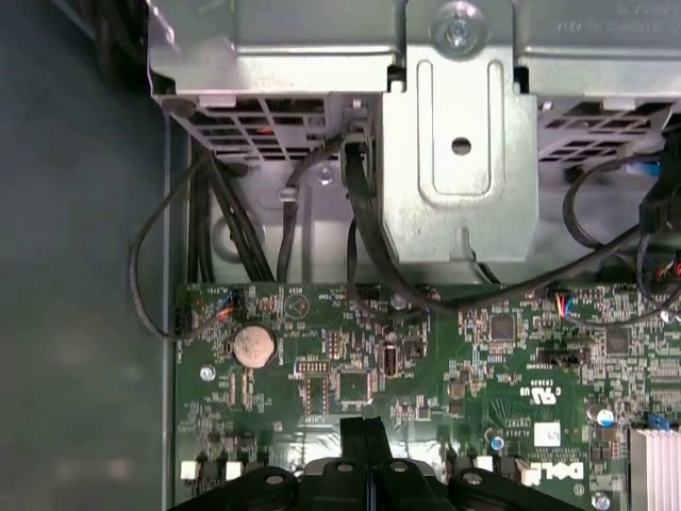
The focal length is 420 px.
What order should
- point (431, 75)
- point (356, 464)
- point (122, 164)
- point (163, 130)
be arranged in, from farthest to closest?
point (163, 130), point (122, 164), point (431, 75), point (356, 464)

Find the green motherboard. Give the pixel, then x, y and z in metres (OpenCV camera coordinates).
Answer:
(479, 363), at (0.070, 0.051, 0.209)

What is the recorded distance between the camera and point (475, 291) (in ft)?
0.69

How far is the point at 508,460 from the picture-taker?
19.6 cm

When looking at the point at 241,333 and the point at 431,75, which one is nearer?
the point at 431,75

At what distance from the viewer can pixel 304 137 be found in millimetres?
180

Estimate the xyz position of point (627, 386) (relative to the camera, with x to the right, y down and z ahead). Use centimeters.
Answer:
(14.5, 6.4, 20.9)

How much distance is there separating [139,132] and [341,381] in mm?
145

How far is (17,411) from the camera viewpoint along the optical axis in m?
0.11

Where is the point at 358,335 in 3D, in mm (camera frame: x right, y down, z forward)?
(10, 38, 209)

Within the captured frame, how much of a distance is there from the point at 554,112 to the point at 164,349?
19.3 centimetres

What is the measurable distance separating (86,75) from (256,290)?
113 millimetres

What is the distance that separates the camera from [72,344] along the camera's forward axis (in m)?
0.13

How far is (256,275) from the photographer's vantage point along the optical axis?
0.719 ft

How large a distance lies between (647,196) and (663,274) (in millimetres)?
65

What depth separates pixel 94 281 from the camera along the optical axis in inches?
5.73

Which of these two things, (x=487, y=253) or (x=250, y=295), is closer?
(x=487, y=253)

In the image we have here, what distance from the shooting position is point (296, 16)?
0.430 ft
